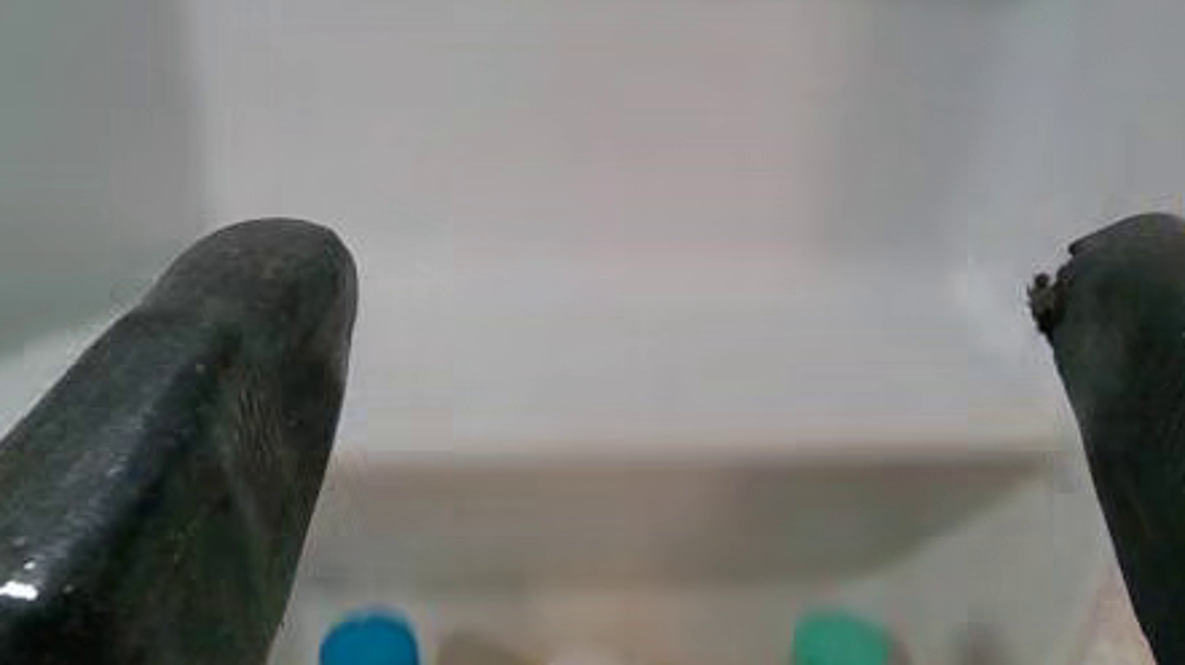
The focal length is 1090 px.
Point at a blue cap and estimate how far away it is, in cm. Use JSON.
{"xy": [371, 663], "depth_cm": 31.2}
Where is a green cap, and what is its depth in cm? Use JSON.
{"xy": [843, 652], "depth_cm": 33.7}
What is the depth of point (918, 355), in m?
0.27
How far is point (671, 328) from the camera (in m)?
0.27
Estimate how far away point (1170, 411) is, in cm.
8.0
